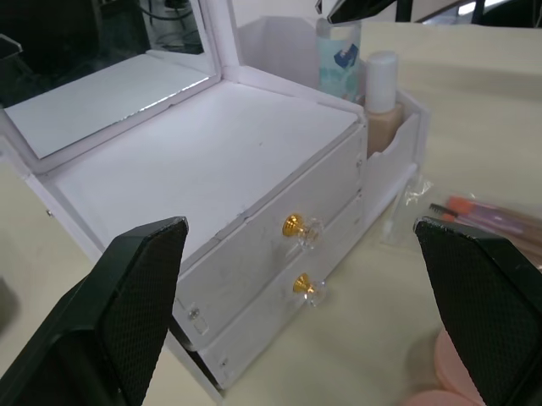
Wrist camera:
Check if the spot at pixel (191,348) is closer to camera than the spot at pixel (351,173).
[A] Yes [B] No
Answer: A
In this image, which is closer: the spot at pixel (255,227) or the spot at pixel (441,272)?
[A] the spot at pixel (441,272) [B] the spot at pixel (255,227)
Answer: A
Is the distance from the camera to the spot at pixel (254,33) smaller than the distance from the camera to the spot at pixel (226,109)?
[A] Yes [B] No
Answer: B
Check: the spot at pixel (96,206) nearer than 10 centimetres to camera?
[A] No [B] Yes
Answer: A
